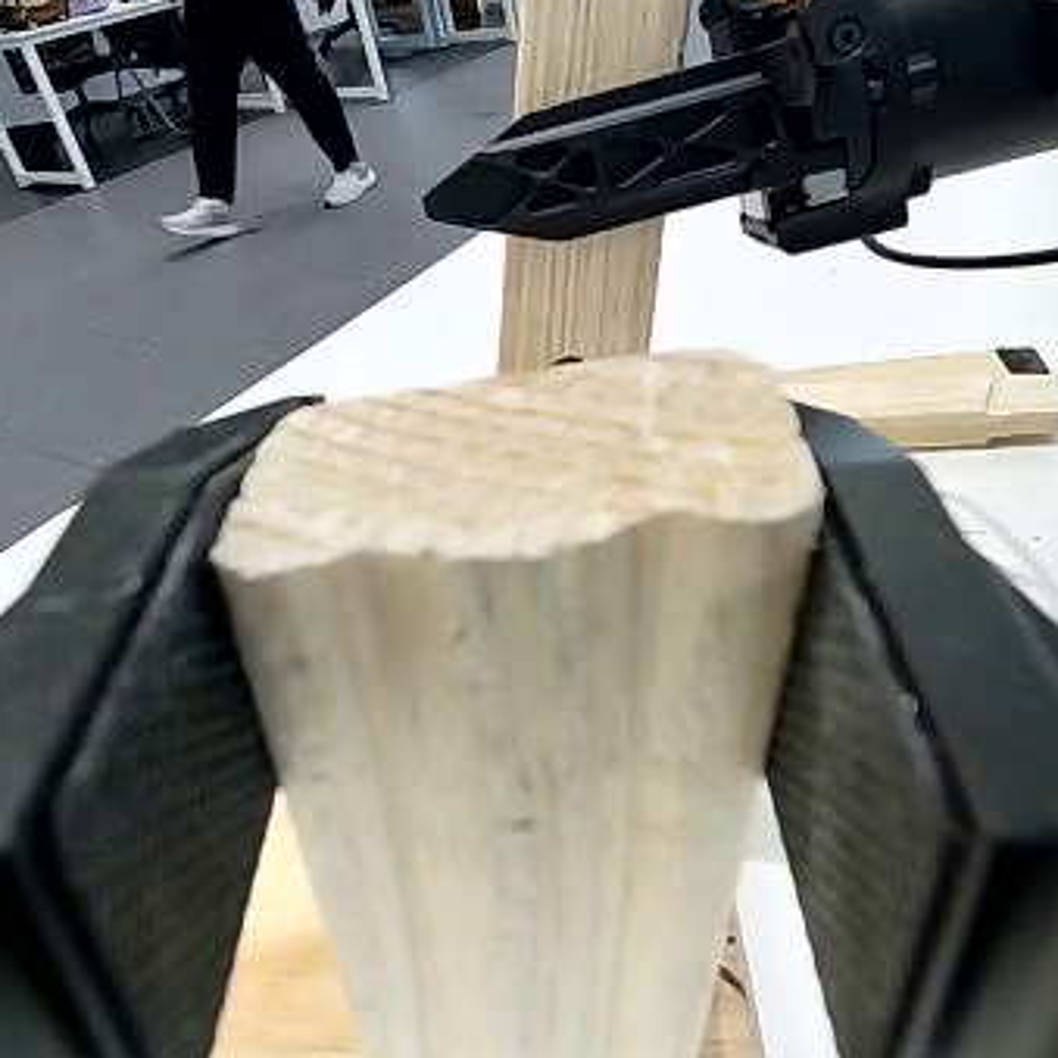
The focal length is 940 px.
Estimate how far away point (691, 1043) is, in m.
0.10
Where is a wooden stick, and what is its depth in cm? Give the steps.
Position in the image: (513, 594)
Endpoints: (266, 733), (769, 733)
Size in the image = 769 - 266 = 503 px
True size ≈ 4.0 cm
Distance = focal length · true size / size in the image = 940 · 4.0 / 503 = 7.5 cm
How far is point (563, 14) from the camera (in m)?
0.21
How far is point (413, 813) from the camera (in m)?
0.08
